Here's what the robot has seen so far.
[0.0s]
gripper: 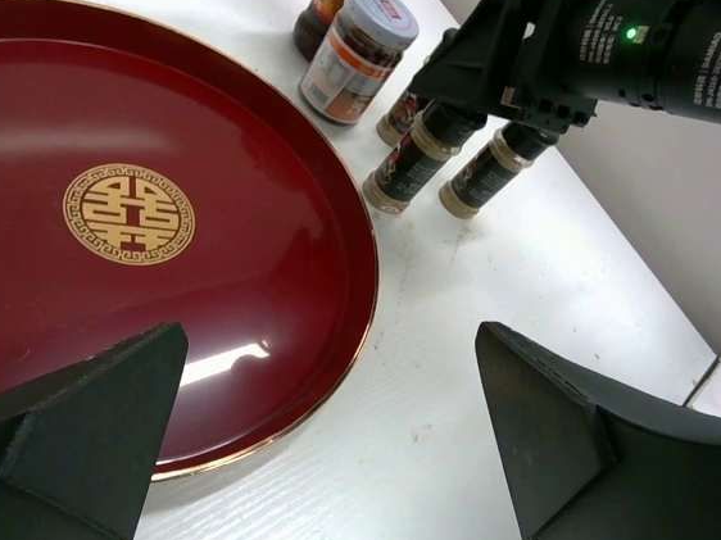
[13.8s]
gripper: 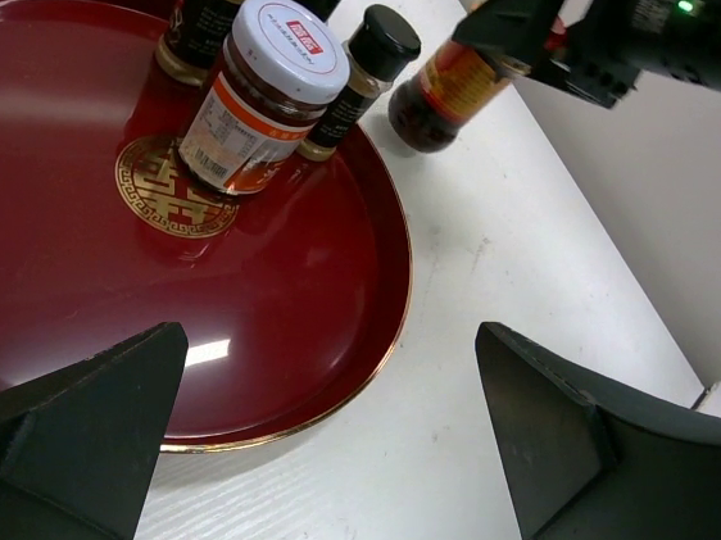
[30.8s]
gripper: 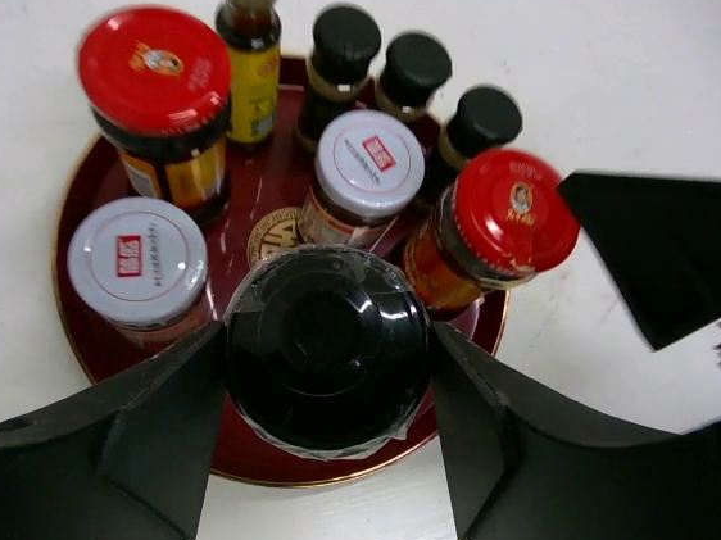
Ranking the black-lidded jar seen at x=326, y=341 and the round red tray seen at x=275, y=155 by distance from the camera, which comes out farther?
The round red tray.
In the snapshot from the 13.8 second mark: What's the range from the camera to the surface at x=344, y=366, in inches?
11.3 inches.
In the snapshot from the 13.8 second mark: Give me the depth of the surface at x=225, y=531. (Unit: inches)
8.3 inches.
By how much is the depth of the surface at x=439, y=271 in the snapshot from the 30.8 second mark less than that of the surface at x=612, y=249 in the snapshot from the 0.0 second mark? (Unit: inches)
12.1 inches.
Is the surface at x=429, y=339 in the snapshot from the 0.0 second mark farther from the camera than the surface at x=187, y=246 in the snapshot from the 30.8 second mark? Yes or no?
Yes.
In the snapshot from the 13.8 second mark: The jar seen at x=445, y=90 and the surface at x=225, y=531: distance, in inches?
12.7 inches.
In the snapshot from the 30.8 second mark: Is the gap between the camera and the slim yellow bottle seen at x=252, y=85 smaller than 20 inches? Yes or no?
Yes.
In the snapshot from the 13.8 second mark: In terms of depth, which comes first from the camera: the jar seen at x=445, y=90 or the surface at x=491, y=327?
The surface at x=491, y=327.
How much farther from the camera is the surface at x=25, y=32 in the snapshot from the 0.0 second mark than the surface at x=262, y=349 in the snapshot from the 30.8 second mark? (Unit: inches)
7.1 inches.
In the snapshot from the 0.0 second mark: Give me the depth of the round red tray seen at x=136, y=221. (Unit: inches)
10.9 inches.
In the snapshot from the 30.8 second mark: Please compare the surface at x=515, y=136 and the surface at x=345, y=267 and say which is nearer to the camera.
The surface at x=345, y=267.
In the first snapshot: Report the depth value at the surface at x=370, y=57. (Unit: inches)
14.9 inches.
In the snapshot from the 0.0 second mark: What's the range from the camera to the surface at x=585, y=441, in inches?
3.3 inches.
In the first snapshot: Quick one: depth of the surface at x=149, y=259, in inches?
10.6 inches.
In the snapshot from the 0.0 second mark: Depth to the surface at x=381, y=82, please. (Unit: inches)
16.0 inches.
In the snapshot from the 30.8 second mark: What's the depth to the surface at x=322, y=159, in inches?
10.6 inches.
